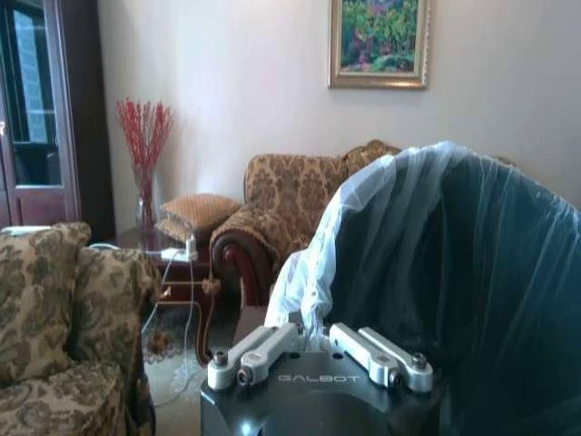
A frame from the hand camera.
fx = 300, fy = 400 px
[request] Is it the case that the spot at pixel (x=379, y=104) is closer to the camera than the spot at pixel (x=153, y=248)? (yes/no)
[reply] No.
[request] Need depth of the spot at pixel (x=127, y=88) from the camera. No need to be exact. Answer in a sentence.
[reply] Measured from the camera, the spot at pixel (x=127, y=88) is 2.3 m away.
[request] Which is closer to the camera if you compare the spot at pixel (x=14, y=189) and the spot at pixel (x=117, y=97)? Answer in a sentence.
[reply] From the camera's viewpoint, the closer of the spot at pixel (x=14, y=189) and the spot at pixel (x=117, y=97) is the spot at pixel (x=14, y=189).
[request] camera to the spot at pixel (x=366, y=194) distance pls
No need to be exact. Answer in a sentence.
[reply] The spot at pixel (x=366, y=194) sits 0.2 m from the camera.
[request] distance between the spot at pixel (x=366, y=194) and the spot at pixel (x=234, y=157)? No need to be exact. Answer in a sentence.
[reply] From the spot at pixel (x=366, y=194) to the spot at pixel (x=234, y=157) it is 2.3 m.
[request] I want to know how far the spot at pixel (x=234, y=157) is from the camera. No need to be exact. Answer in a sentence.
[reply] The depth of the spot at pixel (x=234, y=157) is 2.4 m.
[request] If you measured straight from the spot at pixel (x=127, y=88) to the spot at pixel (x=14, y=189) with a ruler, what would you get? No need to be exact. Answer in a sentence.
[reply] As the crow flies, the spot at pixel (x=127, y=88) to the spot at pixel (x=14, y=189) is 0.9 m.
